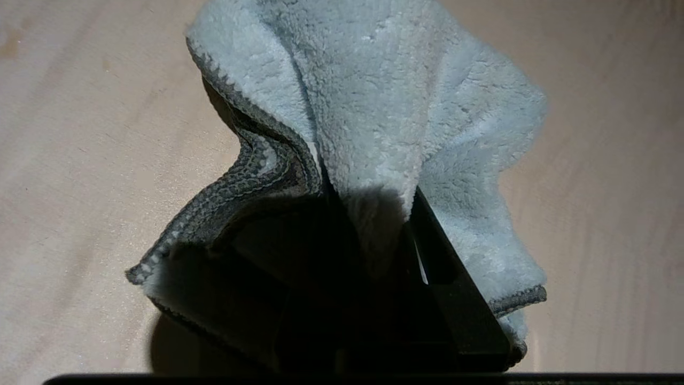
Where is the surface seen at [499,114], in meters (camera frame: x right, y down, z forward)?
(0.063, -0.033, 0.138)

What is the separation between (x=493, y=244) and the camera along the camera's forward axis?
133mm

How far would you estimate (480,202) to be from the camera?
134 mm

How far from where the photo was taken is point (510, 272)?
131mm

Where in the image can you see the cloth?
(385, 128)

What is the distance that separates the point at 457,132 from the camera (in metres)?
0.135

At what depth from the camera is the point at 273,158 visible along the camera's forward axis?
0.123 meters

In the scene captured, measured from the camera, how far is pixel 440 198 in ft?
0.439

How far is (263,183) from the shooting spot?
12.1 cm

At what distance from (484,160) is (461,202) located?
19 millimetres

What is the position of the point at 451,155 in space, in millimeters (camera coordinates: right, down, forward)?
(43, -15, 135)

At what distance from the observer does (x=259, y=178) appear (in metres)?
0.122
